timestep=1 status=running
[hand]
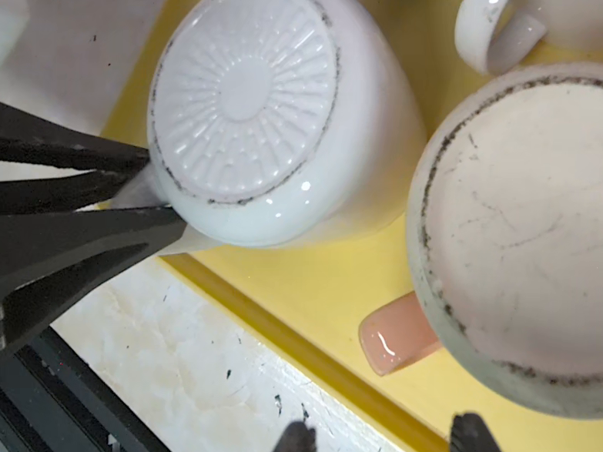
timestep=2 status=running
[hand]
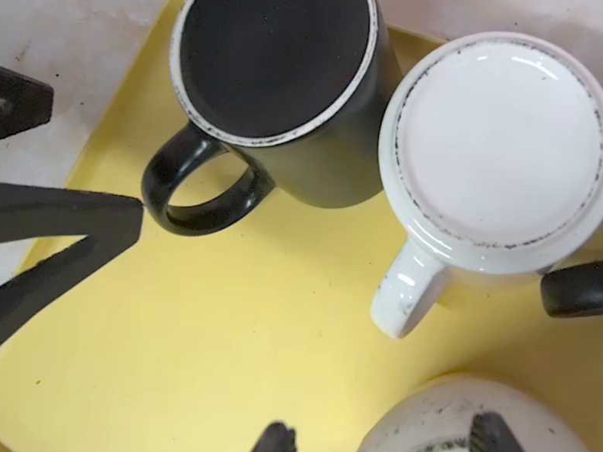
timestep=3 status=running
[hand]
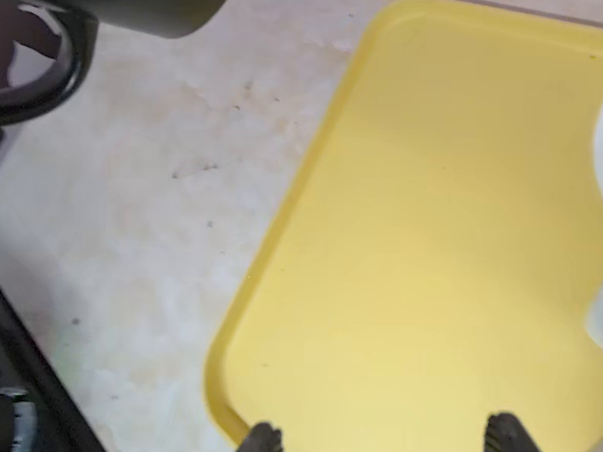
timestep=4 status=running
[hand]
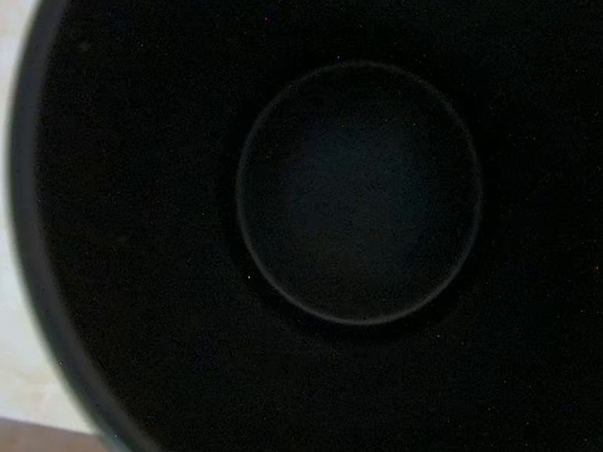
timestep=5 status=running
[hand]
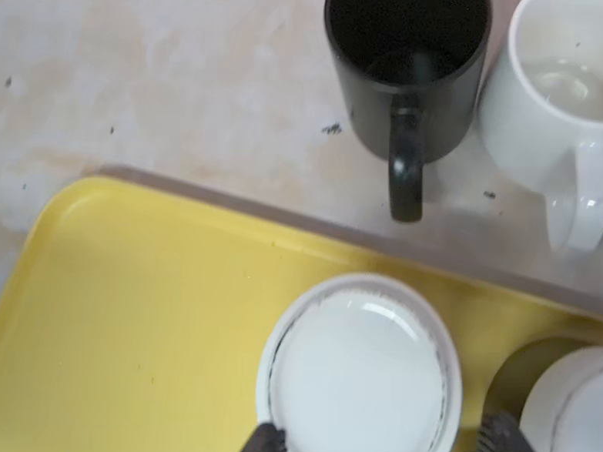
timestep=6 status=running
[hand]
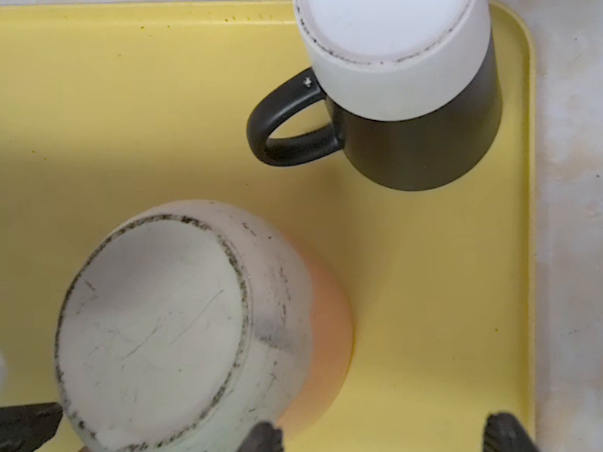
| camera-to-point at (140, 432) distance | 6.9 inches |
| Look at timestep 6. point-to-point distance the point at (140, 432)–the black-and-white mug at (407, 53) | 5.4 inches |
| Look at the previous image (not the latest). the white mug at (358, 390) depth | 8.3 inches |
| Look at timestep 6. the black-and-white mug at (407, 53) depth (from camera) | 6.4 inches |
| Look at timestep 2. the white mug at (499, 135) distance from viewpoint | 6.5 inches |
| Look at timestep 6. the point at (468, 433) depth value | 8.9 inches |
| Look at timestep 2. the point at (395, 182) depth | 6.9 inches |
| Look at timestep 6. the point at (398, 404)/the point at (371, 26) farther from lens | The point at (398, 404) |
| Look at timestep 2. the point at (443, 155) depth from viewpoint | 6.7 inches |
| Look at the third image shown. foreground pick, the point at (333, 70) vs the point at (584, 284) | The point at (584, 284) |
